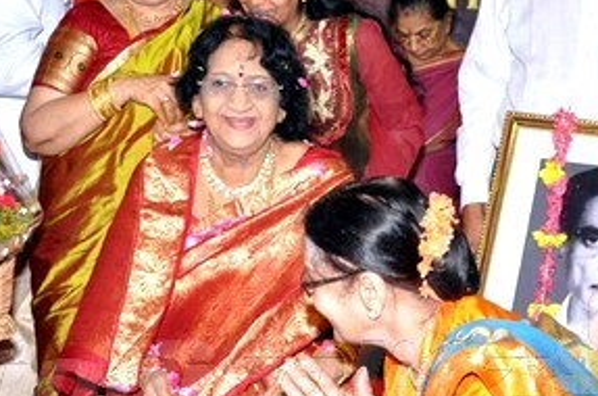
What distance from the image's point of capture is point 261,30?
3536 millimetres

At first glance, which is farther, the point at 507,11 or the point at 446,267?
the point at 507,11

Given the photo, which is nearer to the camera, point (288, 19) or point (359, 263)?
point (359, 263)

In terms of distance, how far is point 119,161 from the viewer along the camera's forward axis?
388cm

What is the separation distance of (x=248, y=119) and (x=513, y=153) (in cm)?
64

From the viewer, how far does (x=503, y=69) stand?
391 cm

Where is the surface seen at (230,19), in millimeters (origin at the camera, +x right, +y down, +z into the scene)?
(-159, -412, 3573)

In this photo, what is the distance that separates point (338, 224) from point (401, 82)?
1.42 meters

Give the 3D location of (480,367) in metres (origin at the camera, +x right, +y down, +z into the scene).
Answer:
(0.29, 0.27, 2.43)

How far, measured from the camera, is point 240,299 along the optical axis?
11.5 feet

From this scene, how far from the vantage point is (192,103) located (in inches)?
141

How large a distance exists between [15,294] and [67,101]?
63cm

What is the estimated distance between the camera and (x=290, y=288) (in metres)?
3.51

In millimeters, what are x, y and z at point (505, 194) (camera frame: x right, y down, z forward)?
(485, -7, 3601)

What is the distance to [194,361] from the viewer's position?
3477 millimetres

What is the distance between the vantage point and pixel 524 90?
3.86 metres

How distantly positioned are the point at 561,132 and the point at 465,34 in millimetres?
1040

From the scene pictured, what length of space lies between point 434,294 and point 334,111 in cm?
133

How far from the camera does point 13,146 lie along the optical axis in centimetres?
429

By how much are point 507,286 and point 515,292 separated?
25 millimetres
